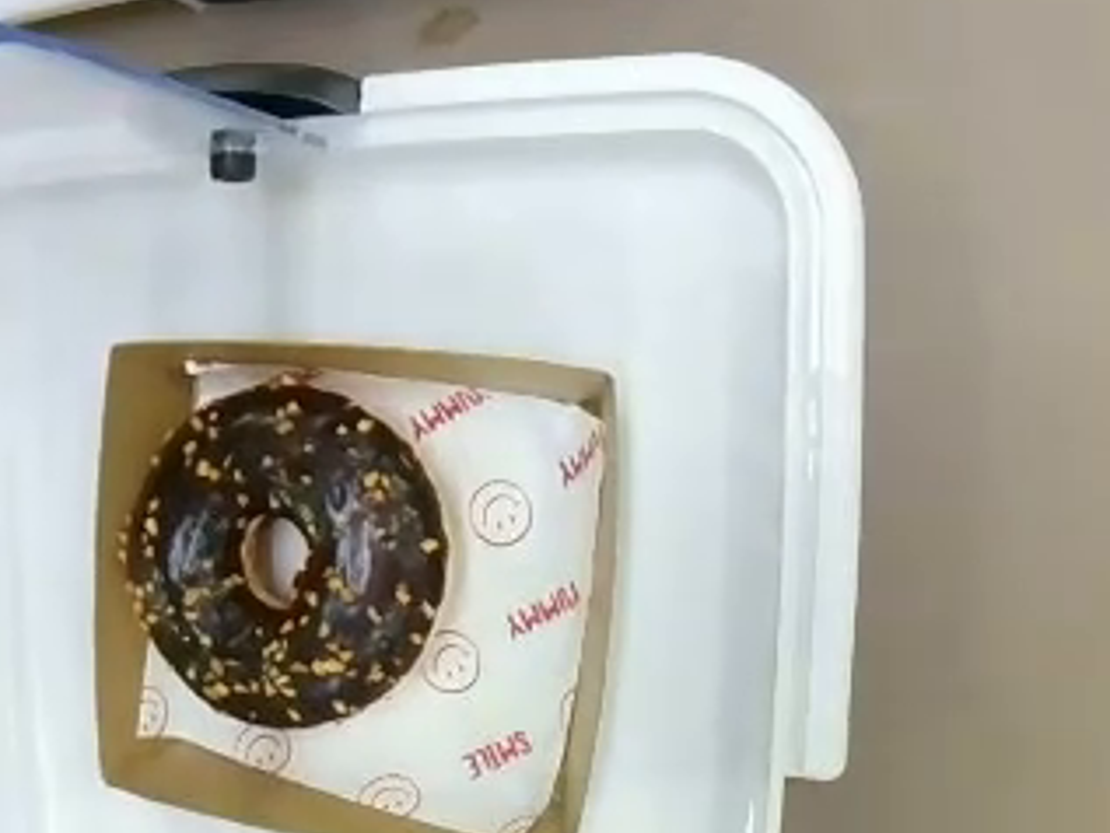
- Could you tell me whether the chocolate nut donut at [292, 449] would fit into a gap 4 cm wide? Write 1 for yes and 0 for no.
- 0
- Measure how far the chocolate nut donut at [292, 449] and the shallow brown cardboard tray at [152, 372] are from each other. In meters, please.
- 0.050 m
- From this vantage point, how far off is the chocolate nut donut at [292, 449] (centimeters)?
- 32.9 cm
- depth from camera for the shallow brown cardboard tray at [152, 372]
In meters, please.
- 0.345 m
